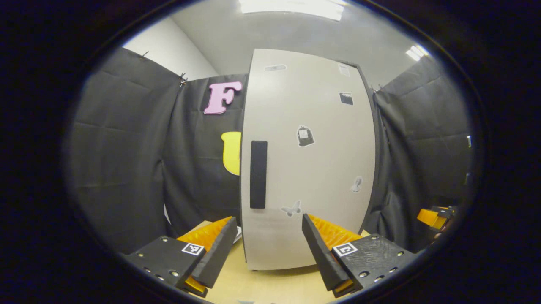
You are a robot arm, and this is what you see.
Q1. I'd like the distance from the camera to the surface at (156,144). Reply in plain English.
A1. 75.7 cm or so.

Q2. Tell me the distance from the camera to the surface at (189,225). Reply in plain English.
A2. It's roughly 80.6 cm from the lens.

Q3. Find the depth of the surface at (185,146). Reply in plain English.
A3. Roughly 85.2 cm from the viewpoint.

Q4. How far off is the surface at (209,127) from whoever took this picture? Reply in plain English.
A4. I'd say 85.5 cm.

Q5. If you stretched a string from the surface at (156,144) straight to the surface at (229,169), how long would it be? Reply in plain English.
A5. Around 63.4 cm.

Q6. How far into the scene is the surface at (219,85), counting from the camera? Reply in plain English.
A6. It's 89.8 cm away.

